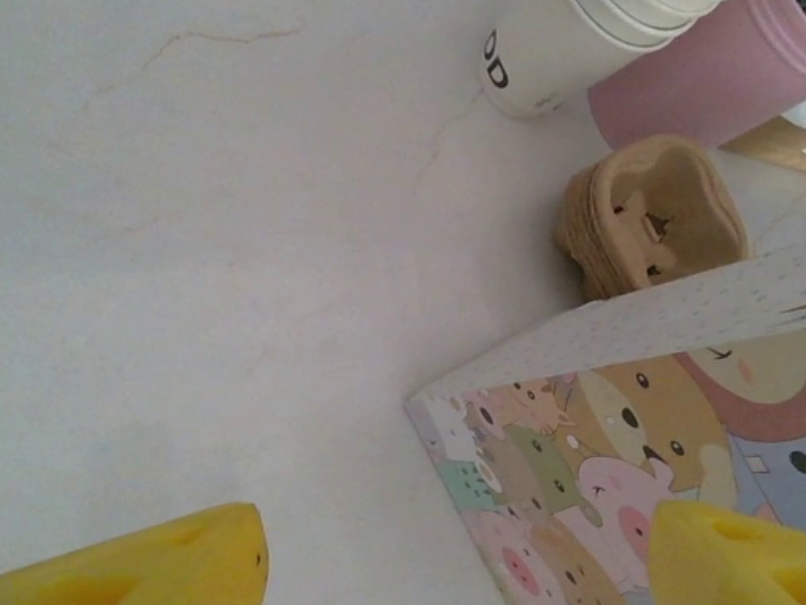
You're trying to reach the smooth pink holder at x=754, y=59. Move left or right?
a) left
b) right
b) right
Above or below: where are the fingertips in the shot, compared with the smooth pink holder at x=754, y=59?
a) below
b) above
a) below
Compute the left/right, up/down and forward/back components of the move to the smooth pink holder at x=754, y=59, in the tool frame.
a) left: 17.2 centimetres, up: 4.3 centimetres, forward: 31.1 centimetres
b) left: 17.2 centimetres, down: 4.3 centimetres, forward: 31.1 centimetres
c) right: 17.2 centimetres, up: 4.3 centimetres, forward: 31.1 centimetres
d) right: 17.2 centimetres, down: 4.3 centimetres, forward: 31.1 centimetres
c) right: 17.2 centimetres, up: 4.3 centimetres, forward: 31.1 centimetres
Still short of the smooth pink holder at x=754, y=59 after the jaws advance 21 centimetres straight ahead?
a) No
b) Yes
b) Yes
